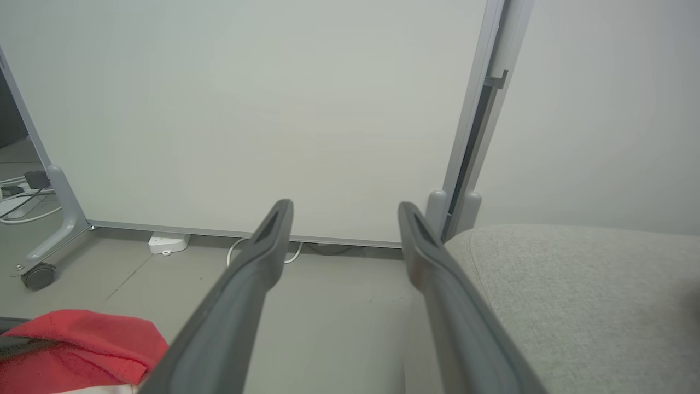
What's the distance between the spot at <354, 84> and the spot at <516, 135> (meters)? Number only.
0.35

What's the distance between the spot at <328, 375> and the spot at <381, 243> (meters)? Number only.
0.33

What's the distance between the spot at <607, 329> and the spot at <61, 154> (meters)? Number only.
1.02

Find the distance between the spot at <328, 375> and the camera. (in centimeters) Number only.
49

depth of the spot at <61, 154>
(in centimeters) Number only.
62

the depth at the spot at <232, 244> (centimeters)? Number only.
78

